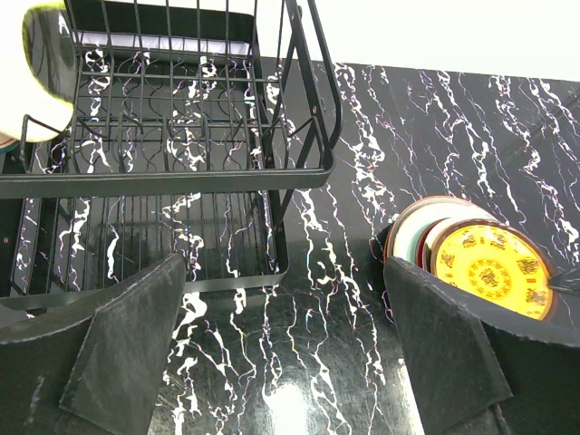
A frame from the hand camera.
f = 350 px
> Which of these two is further from the camera: the spot at pixel x=304, y=363, the spot at pixel x=160, y=24?
The spot at pixel x=160, y=24
> Which one is farther, camera-wise: the spot at pixel x=560, y=71 or the spot at pixel x=391, y=31?
The spot at pixel x=560, y=71
> which one closer to camera, the spot at pixel x=550, y=149 or the spot at pixel x=241, y=303?
The spot at pixel x=241, y=303
> Estimate depth: the spot at pixel x=95, y=223. Answer in inches.
~16.4 in
> How far would I have to move to get from the spot at pixel x=550, y=149 to the spot at pixel x=391, y=31 in a straight line, in inches?
~14.9 in
